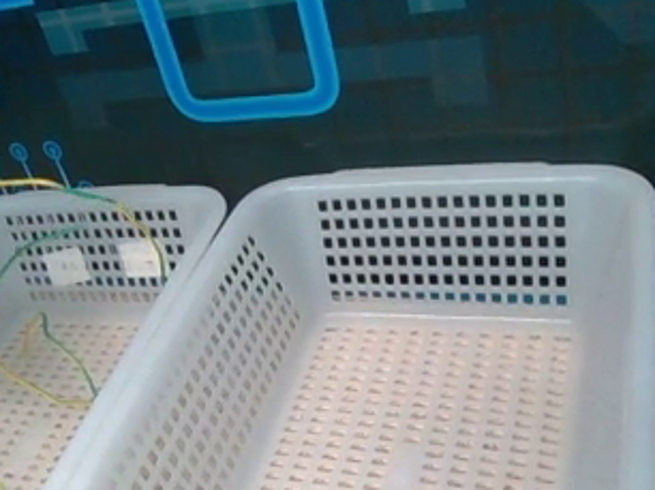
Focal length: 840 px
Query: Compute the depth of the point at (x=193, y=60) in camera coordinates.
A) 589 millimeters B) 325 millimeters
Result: A
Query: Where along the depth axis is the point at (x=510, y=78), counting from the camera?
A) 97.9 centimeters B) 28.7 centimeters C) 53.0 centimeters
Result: C
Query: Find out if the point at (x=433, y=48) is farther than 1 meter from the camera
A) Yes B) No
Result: B
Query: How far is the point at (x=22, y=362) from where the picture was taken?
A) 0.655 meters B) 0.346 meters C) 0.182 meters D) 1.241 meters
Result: A
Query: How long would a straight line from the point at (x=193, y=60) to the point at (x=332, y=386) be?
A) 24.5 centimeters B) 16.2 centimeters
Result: A
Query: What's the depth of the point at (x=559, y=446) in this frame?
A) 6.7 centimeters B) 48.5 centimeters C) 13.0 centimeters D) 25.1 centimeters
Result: B
